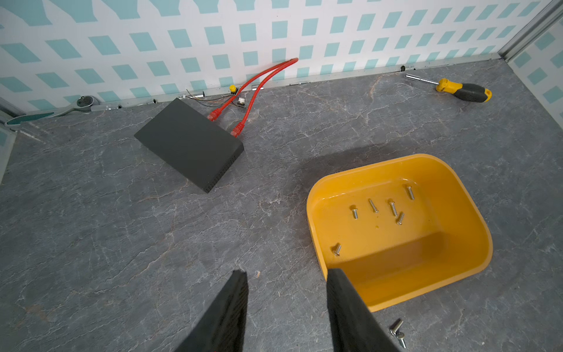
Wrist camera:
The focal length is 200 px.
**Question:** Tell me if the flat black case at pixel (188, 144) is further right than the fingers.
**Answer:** No

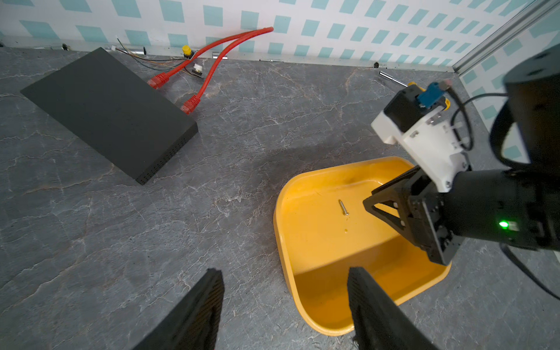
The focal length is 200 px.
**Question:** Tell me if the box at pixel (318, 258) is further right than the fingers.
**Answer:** Yes

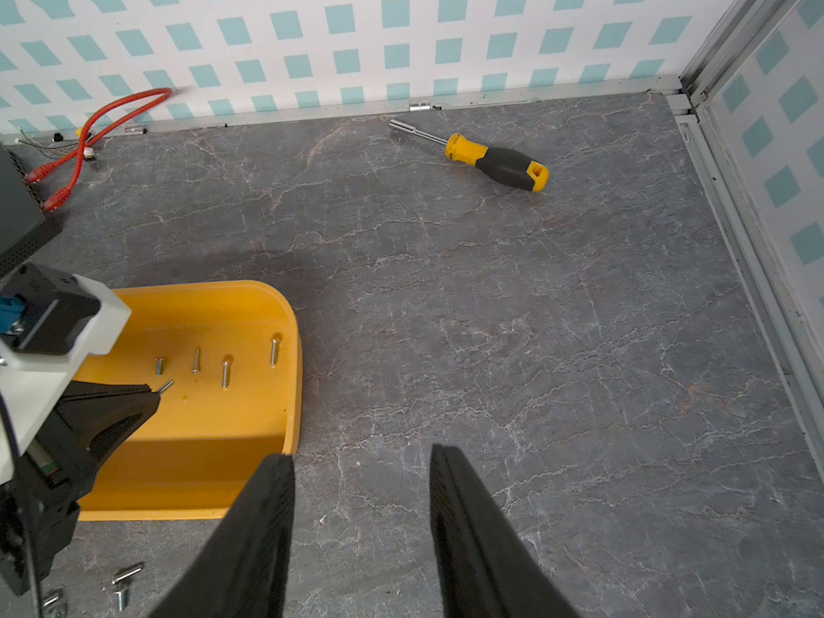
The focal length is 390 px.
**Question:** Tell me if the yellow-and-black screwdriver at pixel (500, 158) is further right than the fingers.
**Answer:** Yes

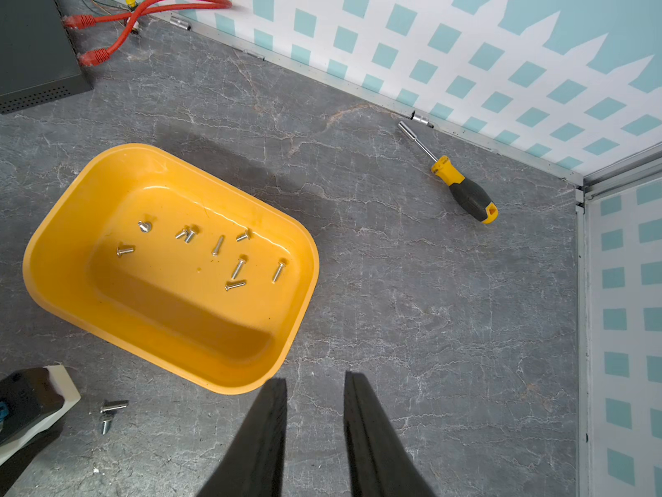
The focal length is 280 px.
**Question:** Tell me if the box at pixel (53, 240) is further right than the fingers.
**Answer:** No

